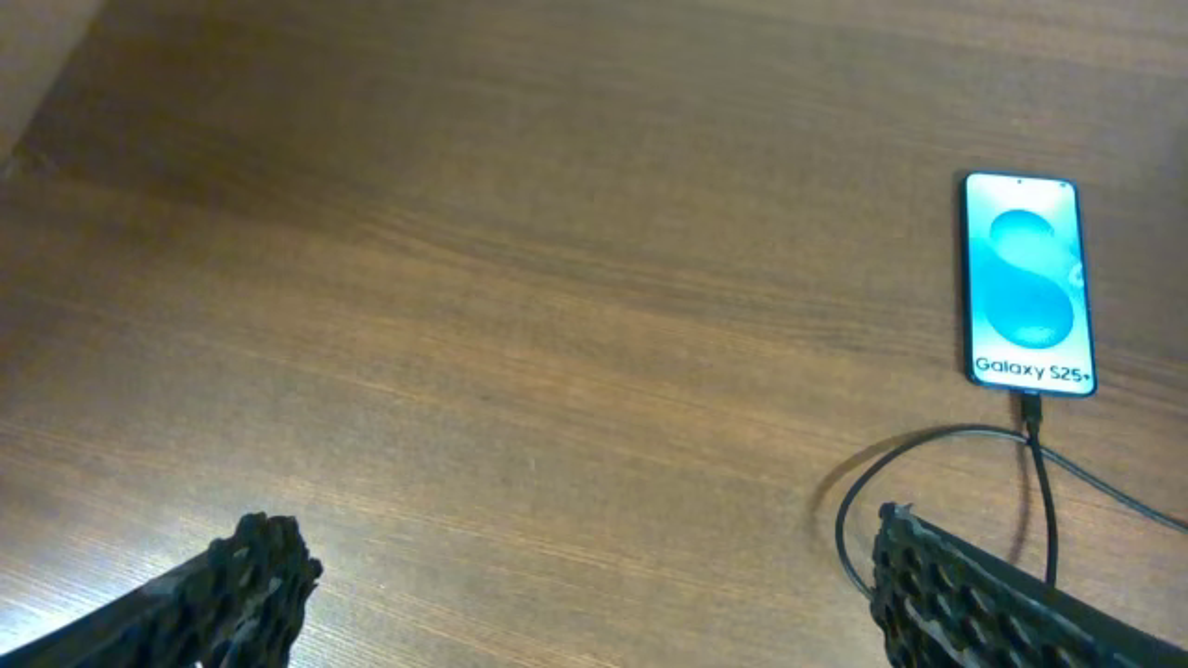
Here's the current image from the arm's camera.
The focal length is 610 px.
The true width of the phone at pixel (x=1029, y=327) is 3.1 inches.
